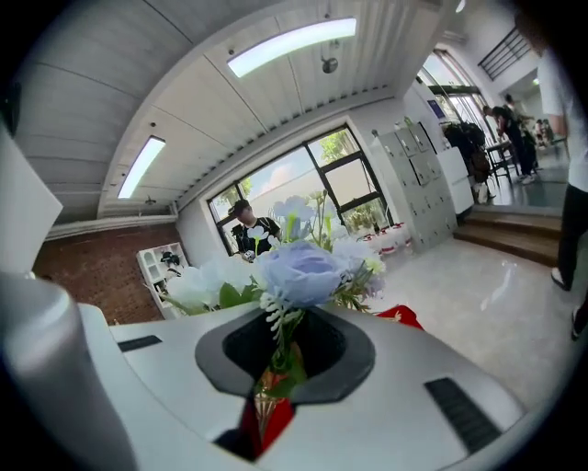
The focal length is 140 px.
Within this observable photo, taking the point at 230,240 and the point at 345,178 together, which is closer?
the point at 345,178

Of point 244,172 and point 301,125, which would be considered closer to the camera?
point 301,125

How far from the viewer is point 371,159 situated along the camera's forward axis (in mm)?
2119

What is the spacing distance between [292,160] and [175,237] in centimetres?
345.8

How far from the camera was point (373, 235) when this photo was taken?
207.2 centimetres

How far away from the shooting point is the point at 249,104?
4.785ft

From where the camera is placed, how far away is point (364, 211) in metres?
2.524

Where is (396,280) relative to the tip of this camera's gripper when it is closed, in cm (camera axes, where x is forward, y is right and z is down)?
(135.0, 132.9, 55.5)

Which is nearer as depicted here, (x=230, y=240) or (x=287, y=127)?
(x=287, y=127)

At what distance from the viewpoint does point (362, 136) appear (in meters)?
1.983

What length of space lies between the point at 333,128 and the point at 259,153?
1.524 metres

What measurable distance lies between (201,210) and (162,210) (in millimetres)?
1273

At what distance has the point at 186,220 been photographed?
3.019 metres

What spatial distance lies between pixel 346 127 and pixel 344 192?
1330 millimetres

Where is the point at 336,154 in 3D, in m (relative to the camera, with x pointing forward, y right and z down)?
(2.435, 0.884, -1.515)

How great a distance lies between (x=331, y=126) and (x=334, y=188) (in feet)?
3.965

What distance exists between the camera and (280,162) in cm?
272.0

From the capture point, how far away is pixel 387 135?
5.068 ft

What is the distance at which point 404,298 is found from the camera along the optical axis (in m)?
1.130

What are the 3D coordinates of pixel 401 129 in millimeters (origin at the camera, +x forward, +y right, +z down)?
(1466, 1636, -1530)

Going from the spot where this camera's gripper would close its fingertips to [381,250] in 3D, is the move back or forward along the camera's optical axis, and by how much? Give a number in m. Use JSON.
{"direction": "forward", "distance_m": 1.885}

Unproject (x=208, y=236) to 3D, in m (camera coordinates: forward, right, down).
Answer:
(2.939, -1.924, 0.117)

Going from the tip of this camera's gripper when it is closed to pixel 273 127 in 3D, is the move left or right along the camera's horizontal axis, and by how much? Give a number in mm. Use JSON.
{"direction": "left", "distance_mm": 315}

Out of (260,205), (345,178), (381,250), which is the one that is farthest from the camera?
(260,205)

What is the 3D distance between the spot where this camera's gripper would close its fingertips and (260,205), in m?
2.971

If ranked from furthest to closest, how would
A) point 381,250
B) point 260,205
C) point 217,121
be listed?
1. point 260,205
2. point 381,250
3. point 217,121

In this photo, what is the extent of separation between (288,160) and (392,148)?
191.2cm
